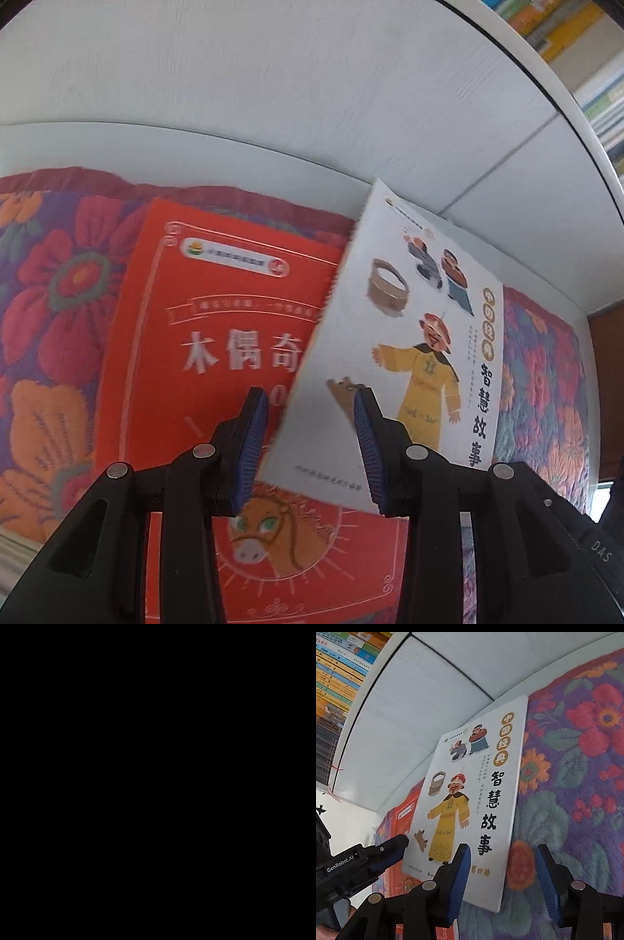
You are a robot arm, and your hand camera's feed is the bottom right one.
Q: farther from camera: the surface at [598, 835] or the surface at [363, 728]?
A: surface at [363, 728]
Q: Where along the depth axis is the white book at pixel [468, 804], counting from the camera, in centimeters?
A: 18.8
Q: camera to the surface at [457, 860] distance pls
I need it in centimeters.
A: 10.2
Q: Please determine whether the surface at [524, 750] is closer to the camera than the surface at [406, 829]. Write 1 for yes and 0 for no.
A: 1
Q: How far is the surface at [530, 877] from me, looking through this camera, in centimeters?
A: 11.3
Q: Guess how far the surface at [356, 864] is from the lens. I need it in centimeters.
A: 15.9
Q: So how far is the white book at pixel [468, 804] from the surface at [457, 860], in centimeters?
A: 9.0
